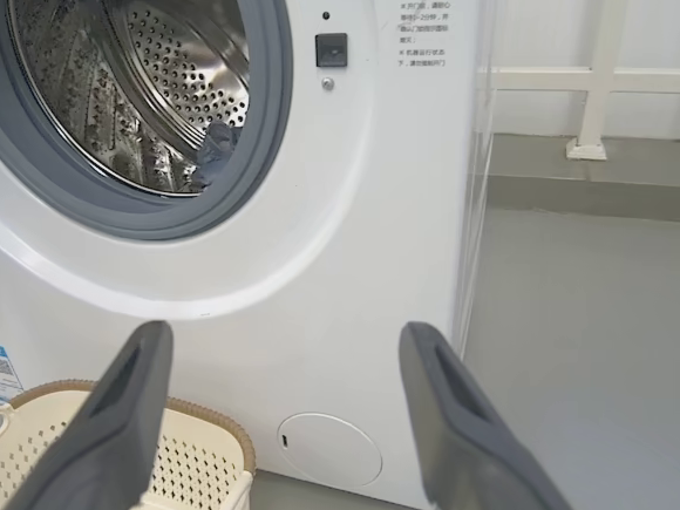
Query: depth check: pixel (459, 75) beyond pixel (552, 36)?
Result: Nope
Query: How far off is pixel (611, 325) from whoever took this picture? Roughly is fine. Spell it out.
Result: Eight hundred sixty-one millimetres
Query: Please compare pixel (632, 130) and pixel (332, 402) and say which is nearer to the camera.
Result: Pixel (332, 402)
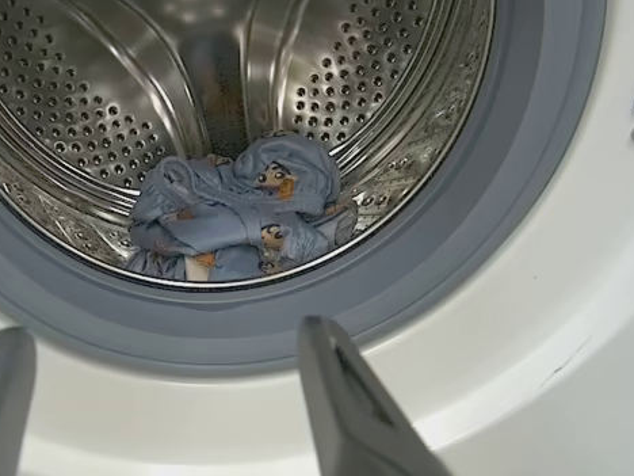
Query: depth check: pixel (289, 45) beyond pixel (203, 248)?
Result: Yep
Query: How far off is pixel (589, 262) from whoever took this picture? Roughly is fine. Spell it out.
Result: Three hundred sixty-three millimetres
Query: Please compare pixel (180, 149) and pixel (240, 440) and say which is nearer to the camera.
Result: Pixel (240, 440)
